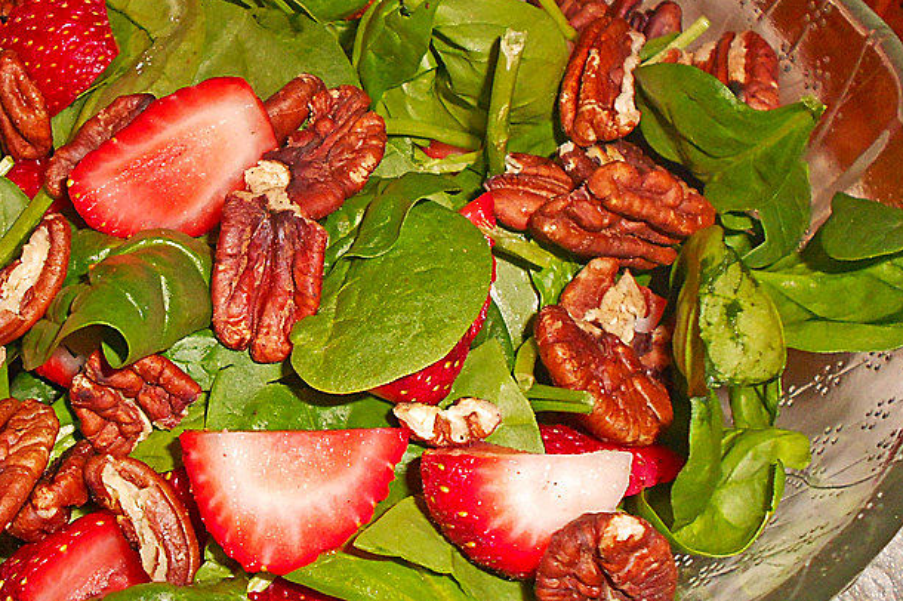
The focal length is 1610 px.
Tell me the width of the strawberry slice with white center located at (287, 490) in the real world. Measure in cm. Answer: around 2.0 centimeters
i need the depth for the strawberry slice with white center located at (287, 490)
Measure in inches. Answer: around 9.1 inches
